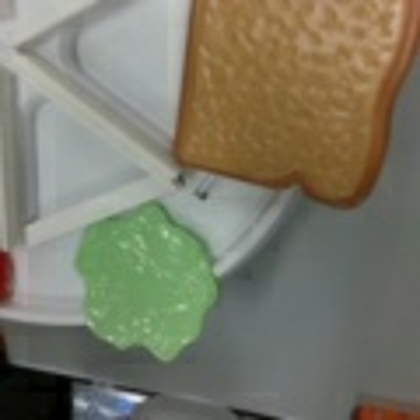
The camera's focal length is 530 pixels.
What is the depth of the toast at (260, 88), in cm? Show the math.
Actual size: about 7.9 cm
Opposite edges: (183, 78), (391, 105)
Size in pixels = sqrt((391 - 183)^2 + (105 - 78)^2) = 210 px
Distance = focal length * actual size / size in pixels = 530 * 7.9 / 210 = 19.9 cm
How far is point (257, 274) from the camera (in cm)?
34.2
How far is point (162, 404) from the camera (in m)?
0.496
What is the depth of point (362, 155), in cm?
19.3
